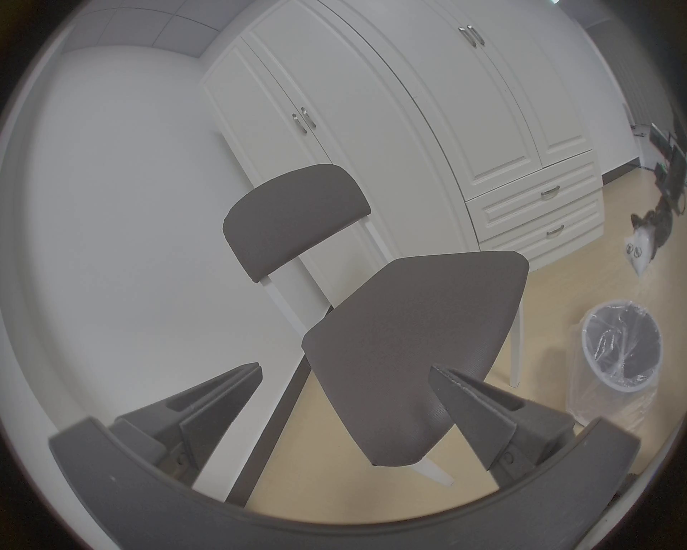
Prompt: What's the depth of the point at (378, 151) in this frame, in centimetres? Number only.
Response: 62.1

Prompt: Tell me whether the point at (271, 110) is closer to the camera than the point at (457, 366). Yes or no?
Response: no

Prompt: Compute the depth of the point at (390, 338) in camera coordinates. Give it in centimetres. Number only.
Response: 26.8

Prompt: In three-dimensional space, how far apart are the point at (399, 115) and the point at (271, 110), in centimetres? Number only.
Response: 54.9

